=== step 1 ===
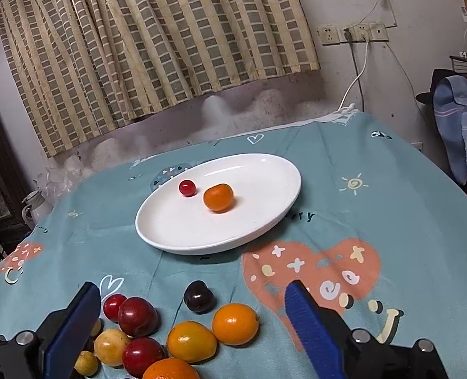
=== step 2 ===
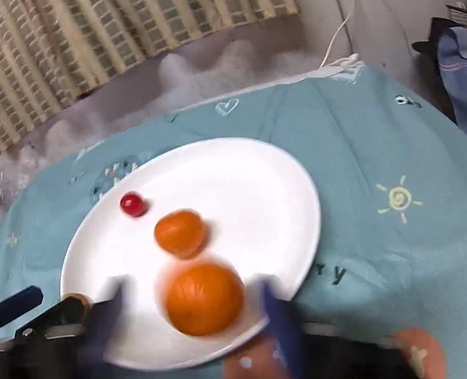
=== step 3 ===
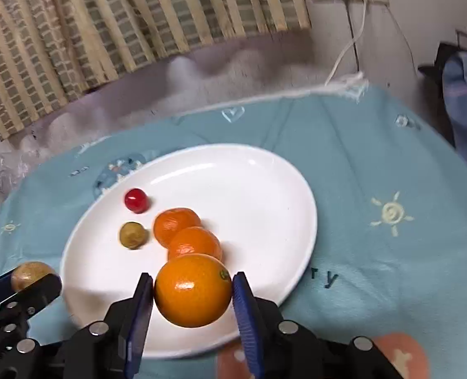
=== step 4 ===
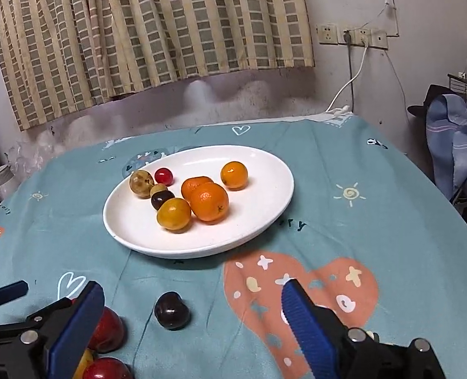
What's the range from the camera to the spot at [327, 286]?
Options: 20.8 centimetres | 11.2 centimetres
20.8 centimetres
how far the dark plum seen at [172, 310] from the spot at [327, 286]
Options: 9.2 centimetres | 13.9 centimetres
13.9 centimetres
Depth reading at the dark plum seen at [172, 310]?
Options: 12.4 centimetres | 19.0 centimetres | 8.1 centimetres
19.0 centimetres
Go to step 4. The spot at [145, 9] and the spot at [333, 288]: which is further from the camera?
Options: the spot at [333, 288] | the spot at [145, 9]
the spot at [145, 9]
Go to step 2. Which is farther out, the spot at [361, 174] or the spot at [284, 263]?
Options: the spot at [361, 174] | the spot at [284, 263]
the spot at [361, 174]
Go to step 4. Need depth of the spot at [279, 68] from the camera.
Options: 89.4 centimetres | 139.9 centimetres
89.4 centimetres
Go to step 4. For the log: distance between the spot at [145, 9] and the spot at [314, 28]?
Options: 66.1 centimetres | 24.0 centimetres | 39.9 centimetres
66.1 centimetres
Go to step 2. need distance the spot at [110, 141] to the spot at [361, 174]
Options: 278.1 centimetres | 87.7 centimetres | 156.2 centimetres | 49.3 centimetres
49.3 centimetres
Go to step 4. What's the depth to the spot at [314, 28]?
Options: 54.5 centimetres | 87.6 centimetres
87.6 centimetres
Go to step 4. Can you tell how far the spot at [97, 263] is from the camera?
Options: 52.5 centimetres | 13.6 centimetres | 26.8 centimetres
26.8 centimetres
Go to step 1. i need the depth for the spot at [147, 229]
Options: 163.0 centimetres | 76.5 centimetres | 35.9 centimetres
35.9 centimetres
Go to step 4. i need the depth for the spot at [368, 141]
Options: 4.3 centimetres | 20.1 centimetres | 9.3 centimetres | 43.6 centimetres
43.6 centimetres
